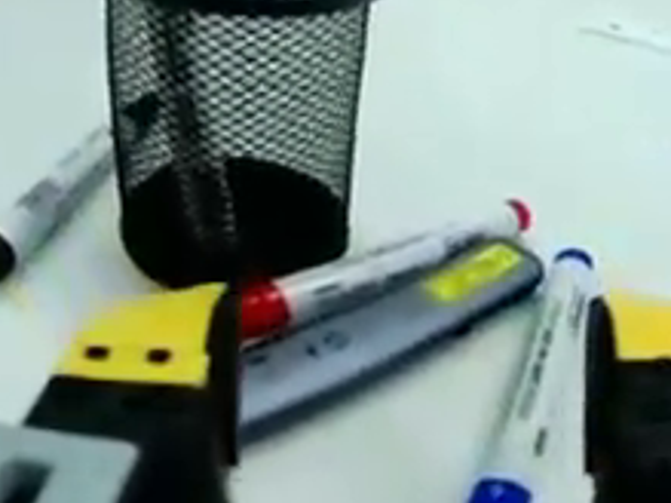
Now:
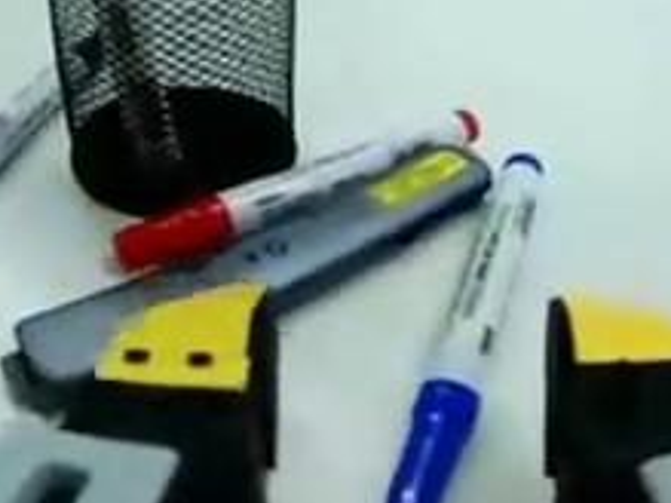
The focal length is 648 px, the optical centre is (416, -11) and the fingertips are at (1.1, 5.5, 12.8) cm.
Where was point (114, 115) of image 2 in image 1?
[174, 194]
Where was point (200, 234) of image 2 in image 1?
[256, 319]
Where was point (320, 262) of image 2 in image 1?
[376, 356]
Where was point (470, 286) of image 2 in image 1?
[524, 387]
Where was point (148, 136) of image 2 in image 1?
[207, 222]
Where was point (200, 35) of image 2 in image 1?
[268, 128]
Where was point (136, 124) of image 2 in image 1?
[195, 209]
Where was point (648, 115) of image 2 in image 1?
out of view
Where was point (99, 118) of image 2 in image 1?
[152, 183]
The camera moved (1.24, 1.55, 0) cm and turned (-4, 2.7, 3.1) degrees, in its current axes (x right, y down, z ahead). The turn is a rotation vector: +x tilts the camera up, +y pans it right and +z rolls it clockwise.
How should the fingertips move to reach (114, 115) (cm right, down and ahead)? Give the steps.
Same point in image 1: (174, 194)
Lens distortion: too large to triangulate
Depth: about 16.4 cm
Right of the camera: about -8.4 cm
Down from the camera: about 3.5 cm
From the fingertips = (right, down, depth) - fingertips = (-8.4, 3.5, 16.4) - (1.1, 5.5, 12.8) = (-9.5, -2.0, 3.6) cm
Would the fingertips close on that exact spot? no
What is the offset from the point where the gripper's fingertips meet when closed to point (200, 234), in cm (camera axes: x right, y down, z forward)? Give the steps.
Same point in image 1: (256, 319)
Lens distortion: too large to triangulate
Depth: about 16.0 cm
Right of the camera: about -5.9 cm
Down from the camera: about 6.7 cm
From the fingertips = (right, down, depth) - fingertips = (-5.9, 6.7, 16.0) - (1.1, 5.5, 12.8) = (-7.0, 1.2, 3.2) cm
Would the fingertips close on that exact spot? no
